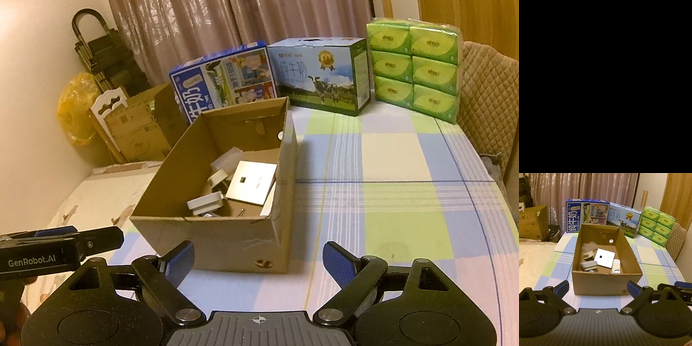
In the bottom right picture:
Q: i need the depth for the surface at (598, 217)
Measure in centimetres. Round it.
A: Roughly 62cm.
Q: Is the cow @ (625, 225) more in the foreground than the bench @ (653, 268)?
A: No.
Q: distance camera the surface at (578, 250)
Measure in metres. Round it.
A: Roughly 0.43m.
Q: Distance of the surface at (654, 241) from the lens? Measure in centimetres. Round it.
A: Roughly 76cm.
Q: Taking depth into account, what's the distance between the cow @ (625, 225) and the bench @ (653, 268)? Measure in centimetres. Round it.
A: Roughly 37cm.
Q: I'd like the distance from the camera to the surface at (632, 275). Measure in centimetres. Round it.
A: Roughly 29cm.
